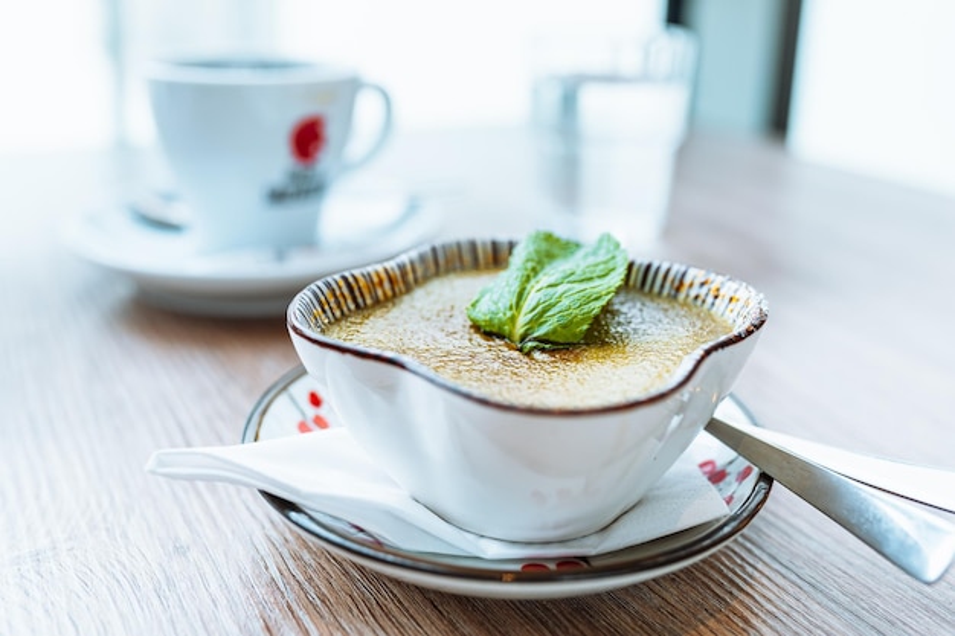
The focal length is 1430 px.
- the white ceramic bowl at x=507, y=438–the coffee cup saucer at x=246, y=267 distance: 24.8 cm
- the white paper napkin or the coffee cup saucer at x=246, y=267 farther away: the coffee cup saucer
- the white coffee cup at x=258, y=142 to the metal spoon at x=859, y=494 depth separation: 21.4 cm
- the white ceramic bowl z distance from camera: 34.5 cm
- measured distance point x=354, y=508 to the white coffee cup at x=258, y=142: 25.1 cm
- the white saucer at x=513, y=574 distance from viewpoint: 34.8 cm
